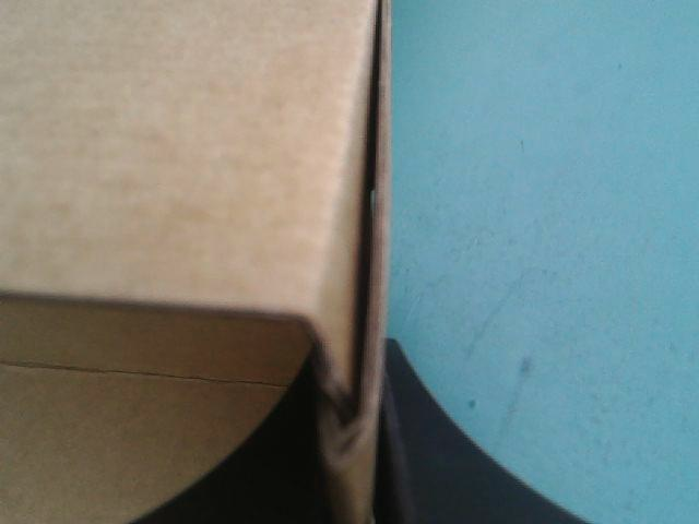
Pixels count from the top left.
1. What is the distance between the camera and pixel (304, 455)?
~7.5 centimeters
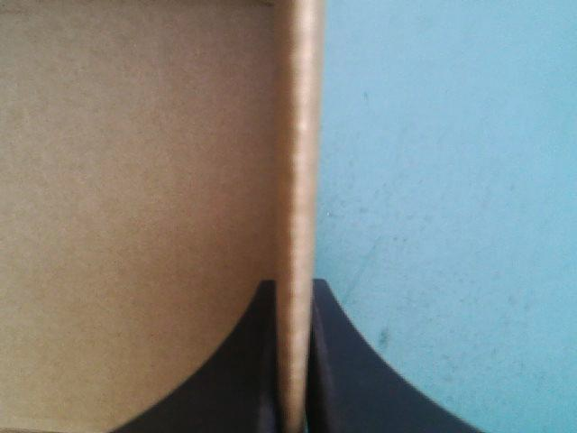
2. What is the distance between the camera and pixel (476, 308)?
~27.2 centimeters
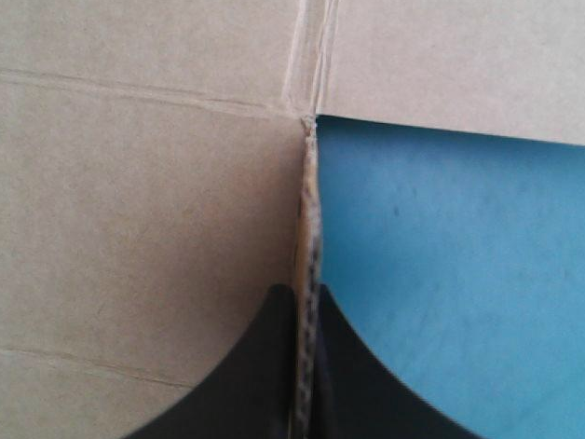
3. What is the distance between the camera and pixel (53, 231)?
~17.7 centimeters
